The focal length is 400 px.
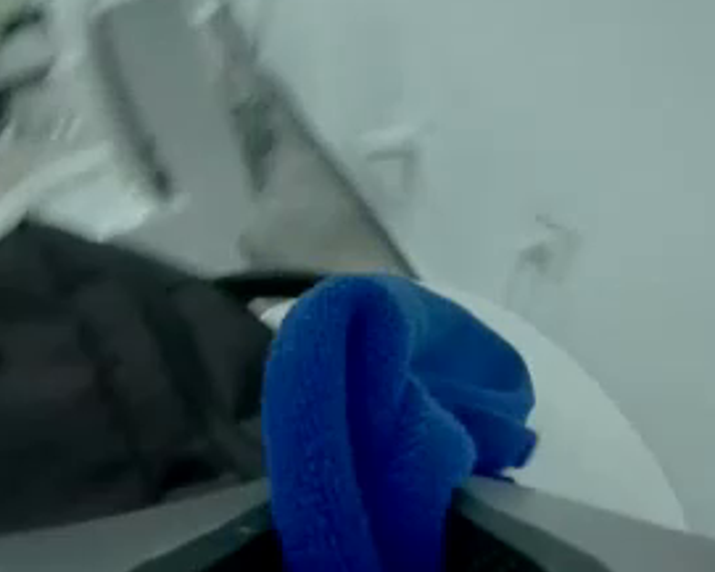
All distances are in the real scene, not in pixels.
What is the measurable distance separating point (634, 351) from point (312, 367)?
427mm

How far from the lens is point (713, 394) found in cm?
28.4

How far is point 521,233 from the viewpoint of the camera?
0.50 metres

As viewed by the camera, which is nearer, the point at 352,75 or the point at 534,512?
the point at 534,512

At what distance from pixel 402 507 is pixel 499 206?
19.90 inches

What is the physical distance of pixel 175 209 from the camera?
2.092 ft

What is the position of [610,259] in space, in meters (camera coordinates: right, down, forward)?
(0.260, -0.027, 0.366)

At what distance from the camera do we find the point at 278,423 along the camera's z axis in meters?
0.08

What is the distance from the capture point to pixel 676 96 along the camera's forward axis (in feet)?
0.75

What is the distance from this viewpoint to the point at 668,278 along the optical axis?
1.000 feet

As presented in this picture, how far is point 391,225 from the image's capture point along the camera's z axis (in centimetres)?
98.5

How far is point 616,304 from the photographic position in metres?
0.38

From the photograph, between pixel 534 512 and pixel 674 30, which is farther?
pixel 674 30

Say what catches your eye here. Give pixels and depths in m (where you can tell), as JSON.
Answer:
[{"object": "backpack", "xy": [25, 370]}, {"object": "cloth", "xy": [375, 430], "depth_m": 0.088}, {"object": "table", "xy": [594, 391]}]

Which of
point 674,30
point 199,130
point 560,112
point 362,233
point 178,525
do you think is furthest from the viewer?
point 362,233

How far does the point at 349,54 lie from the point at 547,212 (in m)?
0.56

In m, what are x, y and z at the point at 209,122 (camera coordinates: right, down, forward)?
(-0.225, -0.248, 0.559)

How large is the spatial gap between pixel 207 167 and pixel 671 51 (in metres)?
0.61
